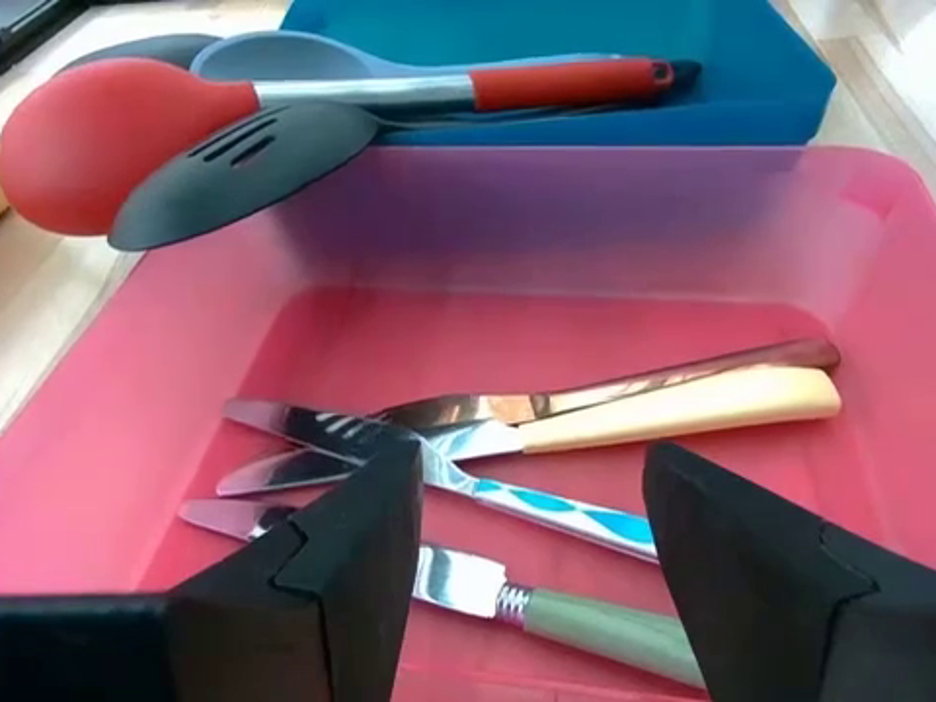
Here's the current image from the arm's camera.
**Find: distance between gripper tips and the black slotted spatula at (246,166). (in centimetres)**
Approx. 15.8 cm.

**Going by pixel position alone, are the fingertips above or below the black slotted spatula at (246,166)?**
Below.

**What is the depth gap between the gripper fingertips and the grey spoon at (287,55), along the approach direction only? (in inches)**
Approx. 8.0 in.

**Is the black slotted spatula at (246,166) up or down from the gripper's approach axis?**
Up.

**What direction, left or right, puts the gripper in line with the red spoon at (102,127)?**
Left.

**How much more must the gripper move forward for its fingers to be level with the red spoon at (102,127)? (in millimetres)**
Approx. 161 mm.

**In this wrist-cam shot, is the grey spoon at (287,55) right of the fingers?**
No.

